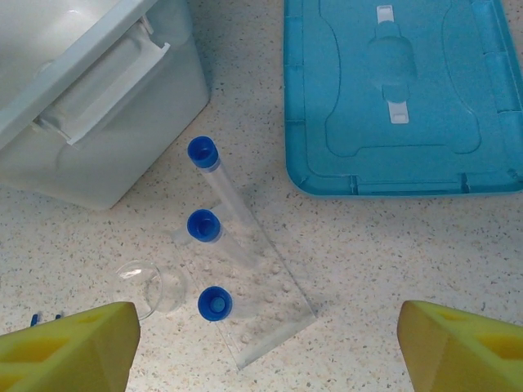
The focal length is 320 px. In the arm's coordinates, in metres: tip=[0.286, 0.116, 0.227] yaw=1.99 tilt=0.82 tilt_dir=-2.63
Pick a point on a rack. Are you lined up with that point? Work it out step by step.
Rack: at (274, 314)
Where the gripper would land if lowered straight down: (290, 317)
Gap right in the picture ≈ -0.015 m
Gap up in the picture ≈ 0.002 m
Picture right, in the arm's axes = (cos(yaw), sin(yaw)) = (cos(1.99), sin(1.99)) = (-0.407, 0.913)
Picture up, in the arm's axes = (-sin(yaw), cos(yaw)) = (-0.913, -0.407)
Move = gap right · picture right + gap up · picture up = -0.015 · (-0.407, 0.913) + 0.002 · (-0.913, -0.407) = (0.004, -0.015) m
New position = tip + move = (0.286, 0.116) + (0.004, -0.015) = (0.290, 0.101) m
Length of the move = √(0.004² + (-0.015)²) = 0.016 m
Lined up (within 0.02 m)? 0.016 < 0.02, so yes
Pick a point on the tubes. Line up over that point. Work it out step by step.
Tubes: at (203, 225)
Where the gripper would land if lowered straight down: (290, 317)
Gap right in the picture ≈ -0.037 m
Gap up in the picture ≈ 0.044 m
Picture right, in the arm's axes = (cos(yaw), sin(yaw)) = (cos(1.99), sin(1.99)) = (-0.407, 0.913)
Picture up, in the arm's axes = (-sin(yaw), cos(yaw)) = (-0.913, -0.407)
Move = gap right · picture right + gap up · picture up = -0.037 · (-0.407, 0.913) + 0.044 · (-0.913, -0.407) = (-0.025, -0.052) m
New position = tip + move = (0.286, 0.116) + (-0.025, -0.052) = (0.261, 0.064) m
Length of the move = √((-0.025)² + (-0.052)²) = 0.058 m
Already lined up (within 0.02 m)? 0.058 ≥ 0.02, so no
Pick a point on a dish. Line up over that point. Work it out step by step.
Dish: at (155, 290)
Where the gripper would land if lowered straight down: (290, 317)
Gap right in the picture ≈ -0.132 m
Gap up in the picture ≈ 0.025 m
Picture right, in the arm's axes = (cos(yaw), sin(yaw)) = (cos(1.99), sin(1.99)) = (-0.407, 0.913)
Picture up, in the arm's axes = (-sin(yaw), cos(yaw)) = (-0.913, -0.407)
Move = gap right · picture right + gap up · picture up = -0.132 · (-0.407, 0.913) + 0.025 · (-0.913, -0.407) = (0.031, -0.131) m
New position = tip + move = (0.286, 0.116) + (0.031, -0.131) = (0.317, -0.015) m
Length of the move = √(0.031² + (-0.131)²) = 0.135 m
Already lined up (within 0.02 m)? 0.135 ≥ 0.02, so no
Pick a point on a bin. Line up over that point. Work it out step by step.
Bin: at (98, 114)
Where the gripper would land if lowered straight down: (290, 317)
Gap right in the picture ≈ -0.125 m
Gap up in the picture ≈ 0.134 m
Picture right, in the arm's axes = (cos(yaw), sin(yaw)) = (cos(1.99), sin(1.99)) = (-0.407, 0.913)
Picture up, in the arm's axes = (-sin(yaw), cos(yaw)) = (-0.913, -0.407)
Move = gap right · picture right + gap up · picture up = -0.125 · (-0.407, 0.913) + 0.134 · (-0.913, -0.407) = (-0.071, -0.169) m
New position = tip + move = (0.286, 0.116) + (-0.071, -0.169) = (0.215, -0.053) m
Length of the move = √((-0.071)² + (-0.169)²) = 0.183 m
Already lined up (within 0.02 m)? 0.183 ≥ 0.02, so no
